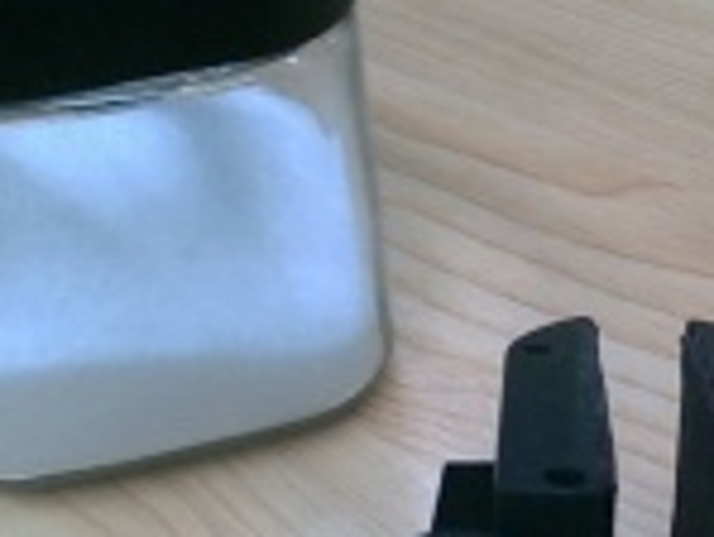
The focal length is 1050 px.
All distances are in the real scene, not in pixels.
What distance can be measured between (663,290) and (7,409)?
0.109 meters

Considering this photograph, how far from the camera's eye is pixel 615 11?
0.863 ft

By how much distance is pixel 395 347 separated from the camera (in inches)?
7.18

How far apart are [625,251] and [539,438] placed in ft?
0.393

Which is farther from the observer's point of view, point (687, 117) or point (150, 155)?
point (687, 117)

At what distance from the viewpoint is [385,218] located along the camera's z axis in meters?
0.209

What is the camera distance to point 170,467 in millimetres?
168

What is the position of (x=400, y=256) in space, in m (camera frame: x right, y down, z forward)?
(0.009, -0.002, 0.200)

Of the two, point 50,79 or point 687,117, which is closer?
point 50,79

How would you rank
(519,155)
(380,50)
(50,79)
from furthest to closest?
1. (380,50)
2. (519,155)
3. (50,79)

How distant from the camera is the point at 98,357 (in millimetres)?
149

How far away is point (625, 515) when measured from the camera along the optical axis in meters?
0.149

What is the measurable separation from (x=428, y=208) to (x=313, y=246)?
0.060m

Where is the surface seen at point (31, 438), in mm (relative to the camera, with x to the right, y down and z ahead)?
(-45, 24, 155)

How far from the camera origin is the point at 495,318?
0.184 m

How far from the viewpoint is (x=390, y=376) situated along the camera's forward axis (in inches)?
6.97

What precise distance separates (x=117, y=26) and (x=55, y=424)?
62mm

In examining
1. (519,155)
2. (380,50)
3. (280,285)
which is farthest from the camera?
(380,50)

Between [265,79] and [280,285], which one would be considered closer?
[265,79]

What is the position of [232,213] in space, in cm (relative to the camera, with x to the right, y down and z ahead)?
(-1.6, -0.7, 14.5)

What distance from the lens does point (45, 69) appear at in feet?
0.391

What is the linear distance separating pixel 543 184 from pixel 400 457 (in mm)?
75

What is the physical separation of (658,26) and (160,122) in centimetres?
16.5
